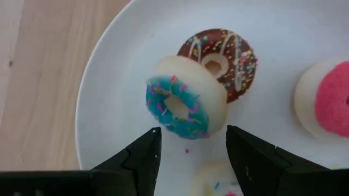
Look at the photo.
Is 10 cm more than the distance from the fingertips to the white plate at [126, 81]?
yes
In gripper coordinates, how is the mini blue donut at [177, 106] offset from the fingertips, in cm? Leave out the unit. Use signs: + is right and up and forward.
[-0.9, 2.1, -1.2]
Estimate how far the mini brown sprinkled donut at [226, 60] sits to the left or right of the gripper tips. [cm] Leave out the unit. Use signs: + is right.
1.8
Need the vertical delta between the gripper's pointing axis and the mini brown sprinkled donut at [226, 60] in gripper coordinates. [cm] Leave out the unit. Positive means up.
4.2
